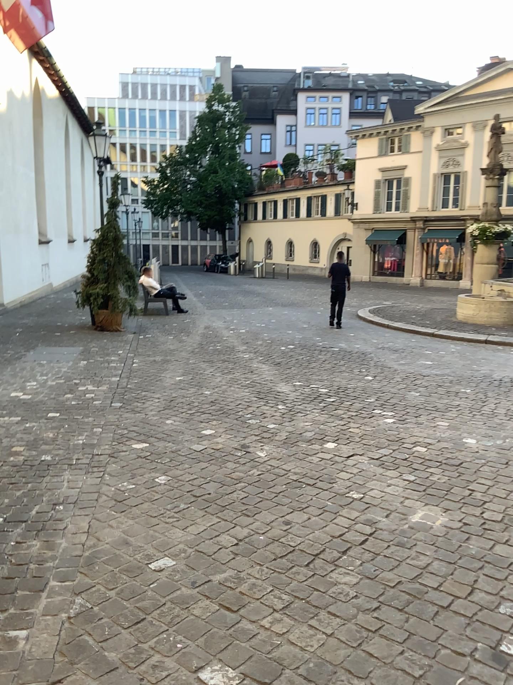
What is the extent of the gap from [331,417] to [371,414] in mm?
362

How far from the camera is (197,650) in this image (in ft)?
6.19

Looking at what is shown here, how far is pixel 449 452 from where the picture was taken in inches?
155

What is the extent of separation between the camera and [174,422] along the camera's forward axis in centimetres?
462

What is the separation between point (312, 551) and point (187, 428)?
2.10 meters

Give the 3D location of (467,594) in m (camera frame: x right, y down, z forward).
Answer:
(0.83, 1.01, 2.23)

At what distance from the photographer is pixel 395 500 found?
3.13m

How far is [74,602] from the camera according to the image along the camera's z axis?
84.6 inches

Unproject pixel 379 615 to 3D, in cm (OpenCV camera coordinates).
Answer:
(46, 103, 209)

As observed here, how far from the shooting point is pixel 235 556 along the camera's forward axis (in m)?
2.50

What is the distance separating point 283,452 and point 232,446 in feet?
1.22

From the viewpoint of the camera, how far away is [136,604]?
2135mm

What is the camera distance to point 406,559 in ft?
8.18

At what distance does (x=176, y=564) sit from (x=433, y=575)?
1.08m

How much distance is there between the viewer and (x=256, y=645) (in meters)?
1.92

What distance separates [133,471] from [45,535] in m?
0.90

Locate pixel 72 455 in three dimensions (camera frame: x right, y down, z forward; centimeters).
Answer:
(-123, 81, 382)
